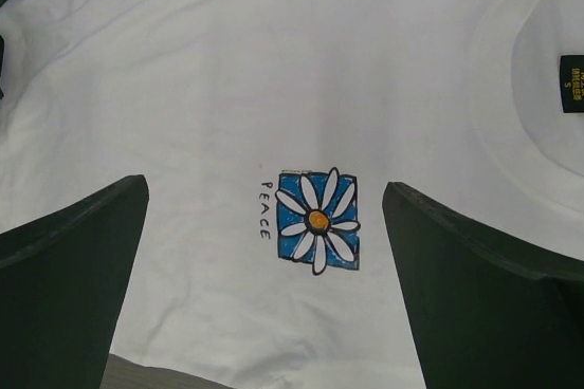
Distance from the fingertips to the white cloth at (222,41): 0.269 m.
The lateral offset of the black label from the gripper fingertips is 0.214 m to the right.
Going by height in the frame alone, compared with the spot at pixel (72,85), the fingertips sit lower.
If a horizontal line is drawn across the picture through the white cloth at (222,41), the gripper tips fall below it.
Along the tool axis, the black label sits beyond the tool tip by 0.134 m.
